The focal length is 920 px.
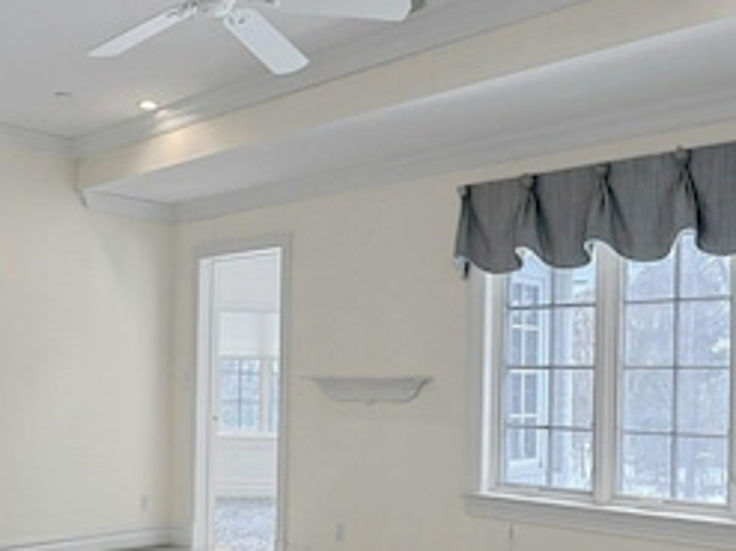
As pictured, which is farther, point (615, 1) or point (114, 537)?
point (114, 537)

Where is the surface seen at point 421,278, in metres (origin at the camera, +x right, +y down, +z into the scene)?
(0.29, 0.04, 5.24)

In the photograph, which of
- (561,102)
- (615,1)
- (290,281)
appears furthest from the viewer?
(290,281)

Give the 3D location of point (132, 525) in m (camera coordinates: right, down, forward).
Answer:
(-1.69, 1.79, 6.35)

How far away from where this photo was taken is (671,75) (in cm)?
392

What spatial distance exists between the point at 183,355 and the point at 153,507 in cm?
113

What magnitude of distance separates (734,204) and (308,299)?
264 cm

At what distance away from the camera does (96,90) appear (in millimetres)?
5110

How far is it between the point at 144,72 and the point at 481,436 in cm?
257

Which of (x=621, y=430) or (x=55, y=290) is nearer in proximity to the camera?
(x=621, y=430)

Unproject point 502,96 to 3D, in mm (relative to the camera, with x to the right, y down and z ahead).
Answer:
(578, -761, 4181)

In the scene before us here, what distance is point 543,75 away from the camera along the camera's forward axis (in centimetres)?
390

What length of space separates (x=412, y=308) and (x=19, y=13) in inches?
98.1

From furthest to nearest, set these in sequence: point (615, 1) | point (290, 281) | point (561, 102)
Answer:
point (290, 281) → point (561, 102) → point (615, 1)

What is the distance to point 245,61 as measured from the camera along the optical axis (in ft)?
15.3

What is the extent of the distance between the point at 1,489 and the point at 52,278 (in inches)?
55.5

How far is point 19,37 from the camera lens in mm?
4341

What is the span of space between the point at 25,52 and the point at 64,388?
7.84 feet

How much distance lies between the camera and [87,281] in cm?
624

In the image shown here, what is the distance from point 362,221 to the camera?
5564 mm

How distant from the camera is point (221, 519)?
8.05 metres

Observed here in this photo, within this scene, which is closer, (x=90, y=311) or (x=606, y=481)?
(x=606, y=481)

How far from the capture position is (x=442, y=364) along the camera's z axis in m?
5.09
